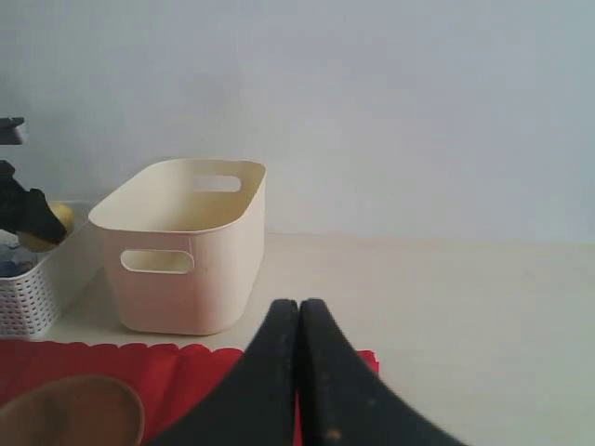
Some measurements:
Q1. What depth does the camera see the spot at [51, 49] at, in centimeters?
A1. about 68.3 cm

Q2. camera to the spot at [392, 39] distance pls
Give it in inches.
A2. about 24.4 in

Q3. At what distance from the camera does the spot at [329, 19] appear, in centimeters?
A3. about 61.9 cm

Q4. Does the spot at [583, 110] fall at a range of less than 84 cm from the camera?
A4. yep

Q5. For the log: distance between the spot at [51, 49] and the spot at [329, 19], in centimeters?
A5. about 41.1 cm

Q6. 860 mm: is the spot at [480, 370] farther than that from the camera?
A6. nope

